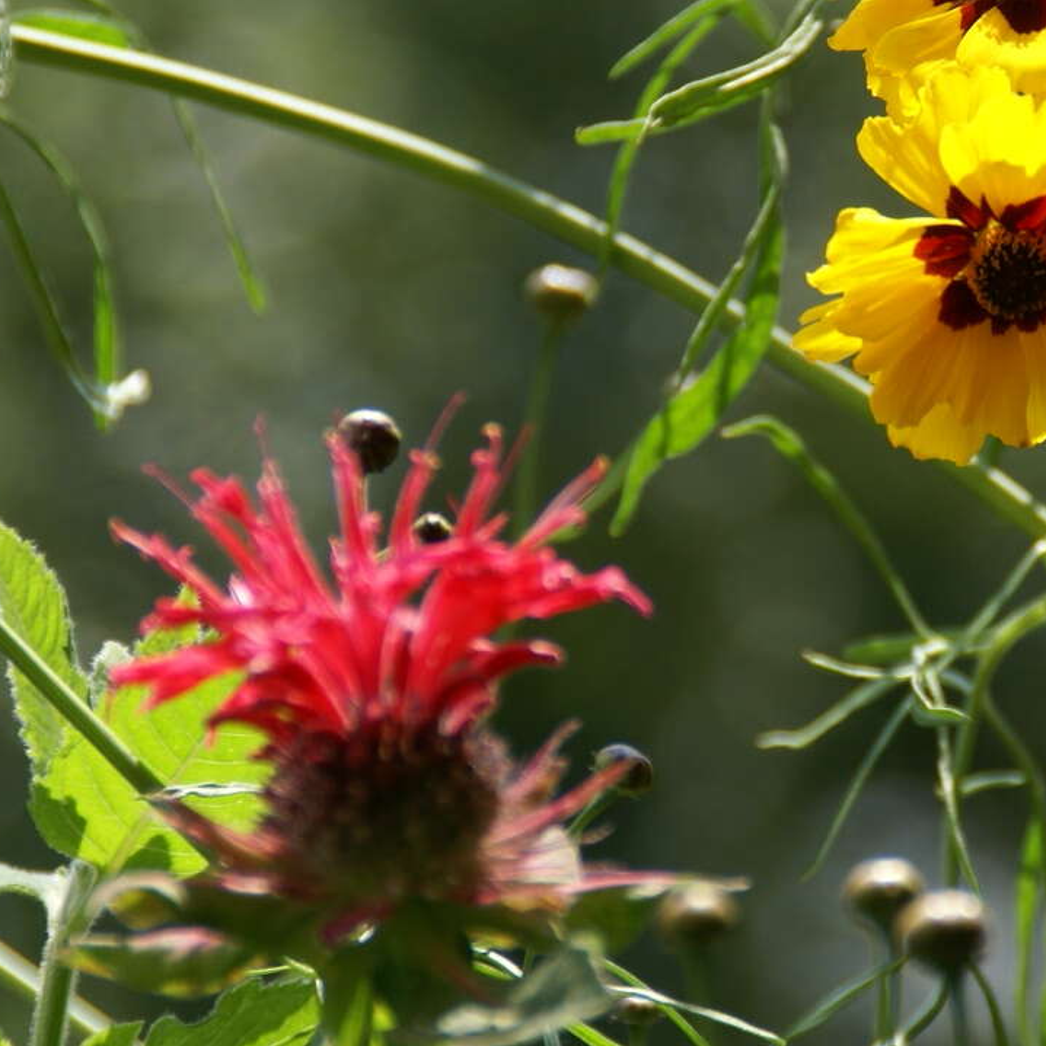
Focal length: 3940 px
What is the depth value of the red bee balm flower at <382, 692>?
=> Roughly 342 millimeters
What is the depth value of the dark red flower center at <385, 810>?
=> Roughly 333 millimeters
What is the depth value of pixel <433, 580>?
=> Roughly 347 millimeters
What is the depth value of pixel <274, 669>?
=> Roughly 339 millimeters
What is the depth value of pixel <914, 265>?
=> Roughly 432 millimeters
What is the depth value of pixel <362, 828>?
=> Roughly 331 millimeters
